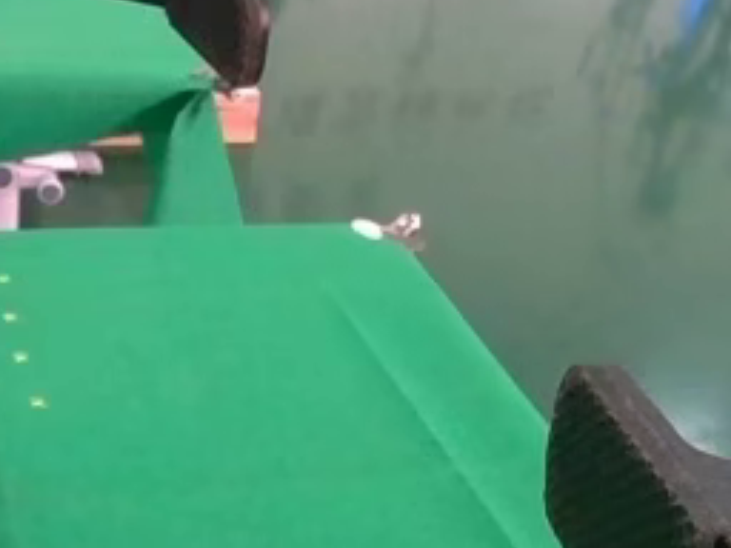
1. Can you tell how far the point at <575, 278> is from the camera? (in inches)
95.3 in
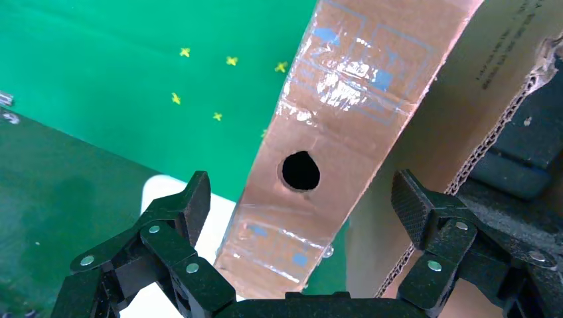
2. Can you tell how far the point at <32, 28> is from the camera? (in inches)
14.7 in
